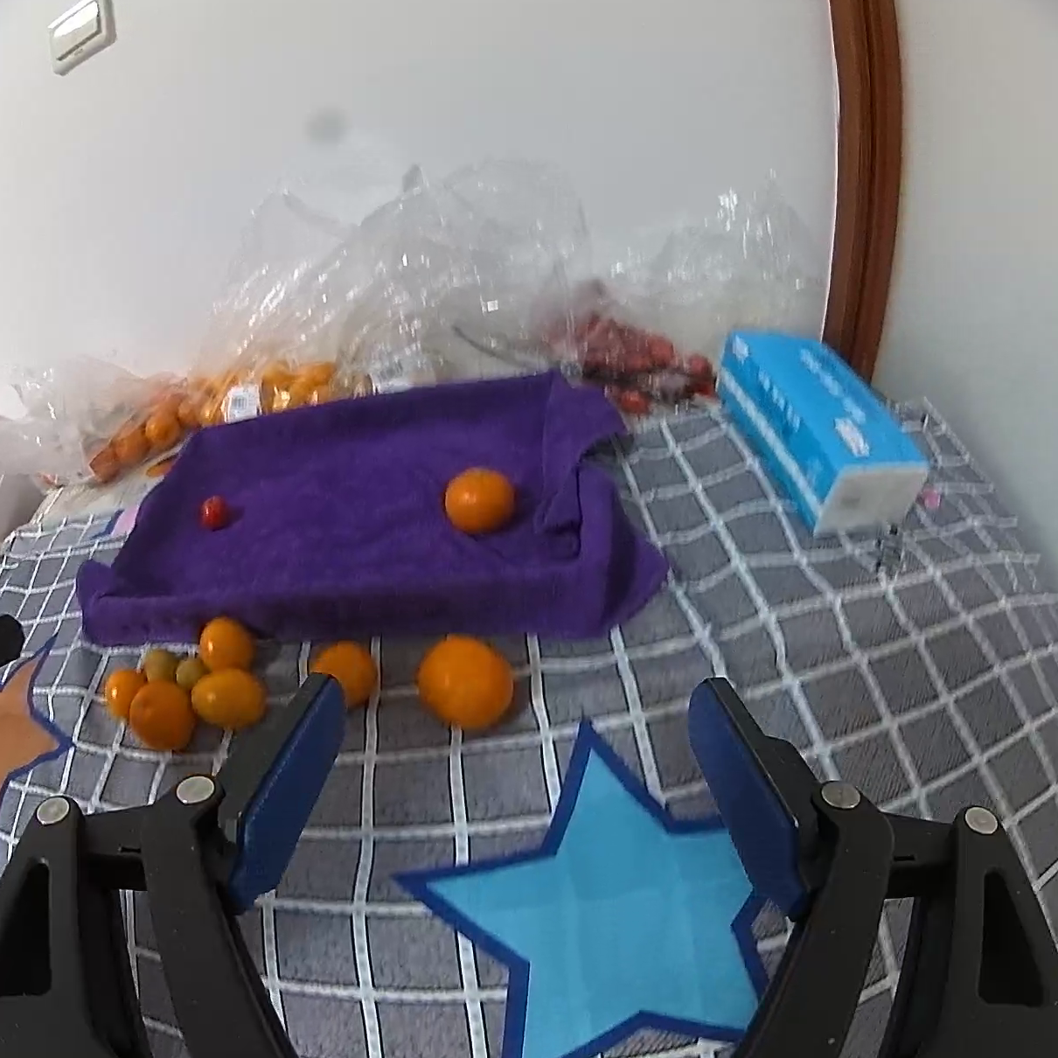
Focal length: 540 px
Q1. Find the distance between the blue tissue pack at pixel <822, 428> and the blue star at pixel <595, 909>. Measure in cm. Reply in plain English.
A1. In the real scene, the blue tissue pack at pixel <822, 428> and the blue star at pixel <595, 909> are separated by 27.7 cm, point to point.

Q2. Out of the large orange at pixel <465, 679> and the blue star at pixel <595, 909>, which is closer in? Reply in plain English.
A2. Looking at the large orange at pixel <465, 679> and the blue star at pixel <595, 909>, the camera sits closer to the blue star.

Q3. For a 2 cm opening, is the large orange at pixel <465, 679> narrow enough? Write 1 for yes and 0 for no.
A3. 0

Q4. Tell me which of the towel at pixel <367, 516> and the blue tissue pack at pixel <822, 428> sits nearer to the lens. Reply in plain English.
A4. Between the blue tissue pack at pixel <822, 428> and the towel at pixel <367, 516>, the nearer to the camera turns out to be the blue tissue pack.

